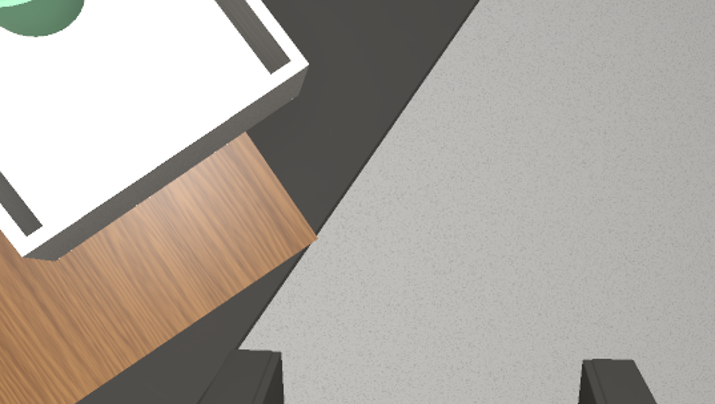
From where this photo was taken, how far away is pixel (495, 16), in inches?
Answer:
57.8 inches from the camera.
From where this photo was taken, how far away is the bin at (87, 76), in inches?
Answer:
16.8 inches from the camera.
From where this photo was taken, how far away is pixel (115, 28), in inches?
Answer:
17.0 inches from the camera.
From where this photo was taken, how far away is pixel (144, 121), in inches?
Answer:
16.9 inches from the camera.
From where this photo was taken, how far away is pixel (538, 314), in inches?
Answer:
55.7 inches from the camera.
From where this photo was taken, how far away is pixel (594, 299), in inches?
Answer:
56.6 inches from the camera.
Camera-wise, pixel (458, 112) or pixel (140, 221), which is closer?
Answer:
Pixel (140, 221).
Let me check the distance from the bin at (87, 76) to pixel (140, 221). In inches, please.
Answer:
Best guess: 3.4 inches.
